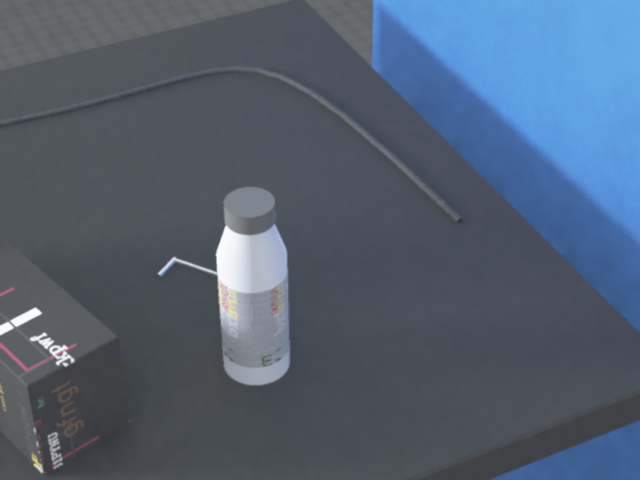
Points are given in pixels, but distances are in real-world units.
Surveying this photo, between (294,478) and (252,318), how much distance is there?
100mm

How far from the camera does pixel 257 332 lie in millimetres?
841

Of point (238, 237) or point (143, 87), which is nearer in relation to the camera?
point (238, 237)

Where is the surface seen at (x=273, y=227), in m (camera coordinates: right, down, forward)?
(-0.028, -0.007, 0.814)

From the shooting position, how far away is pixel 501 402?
0.856 metres

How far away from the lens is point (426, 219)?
100.3 centimetres

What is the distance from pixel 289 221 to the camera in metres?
1.002

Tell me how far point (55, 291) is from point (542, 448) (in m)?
0.313

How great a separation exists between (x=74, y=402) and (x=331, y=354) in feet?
0.583

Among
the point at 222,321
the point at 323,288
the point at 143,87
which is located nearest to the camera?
the point at 222,321

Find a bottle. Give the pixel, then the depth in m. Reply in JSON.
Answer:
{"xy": [253, 289], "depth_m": 0.820}

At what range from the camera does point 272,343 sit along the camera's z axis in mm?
851

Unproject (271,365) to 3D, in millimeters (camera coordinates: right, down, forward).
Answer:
(-30, 79, 862)

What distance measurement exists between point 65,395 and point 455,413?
0.238 m

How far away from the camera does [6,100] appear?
44.59 inches

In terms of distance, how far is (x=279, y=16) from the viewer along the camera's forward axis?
1241mm

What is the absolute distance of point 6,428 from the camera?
0.826 m

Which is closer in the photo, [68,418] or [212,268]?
[68,418]
